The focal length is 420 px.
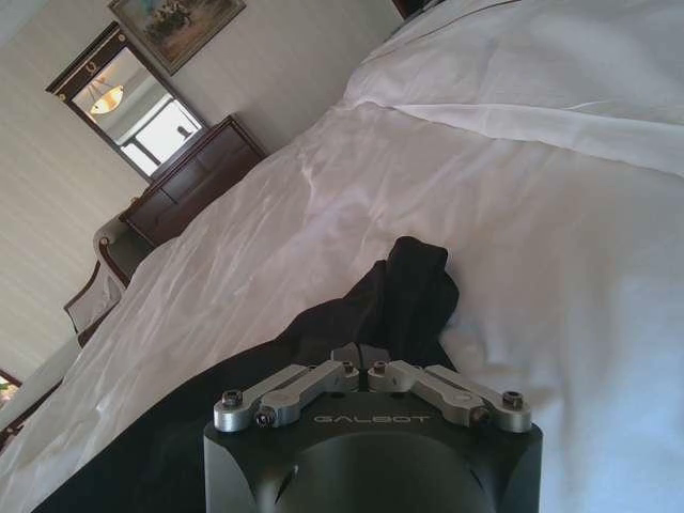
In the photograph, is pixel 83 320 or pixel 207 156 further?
pixel 83 320

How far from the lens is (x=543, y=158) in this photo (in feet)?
1.169

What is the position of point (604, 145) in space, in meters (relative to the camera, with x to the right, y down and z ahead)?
(0.190, -0.081, 0.294)

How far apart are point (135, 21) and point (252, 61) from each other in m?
0.895

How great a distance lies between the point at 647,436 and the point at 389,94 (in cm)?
79.9

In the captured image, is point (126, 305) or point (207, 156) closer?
point (126, 305)

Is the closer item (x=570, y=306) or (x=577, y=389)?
(x=577, y=389)

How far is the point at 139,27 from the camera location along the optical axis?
3148 millimetres

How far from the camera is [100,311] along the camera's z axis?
320.1cm

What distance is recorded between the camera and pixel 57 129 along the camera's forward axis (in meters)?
3.307

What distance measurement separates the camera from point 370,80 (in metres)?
1.053

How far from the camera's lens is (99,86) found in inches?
127.07

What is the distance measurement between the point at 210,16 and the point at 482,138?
3.436 m

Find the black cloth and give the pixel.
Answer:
[395,300]

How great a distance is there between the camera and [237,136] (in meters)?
3.092

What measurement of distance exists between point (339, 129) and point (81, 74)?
310.8 cm

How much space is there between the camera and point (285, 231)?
745 mm

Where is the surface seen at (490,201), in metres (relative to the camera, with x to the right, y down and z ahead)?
(0.137, -0.052, 0.374)
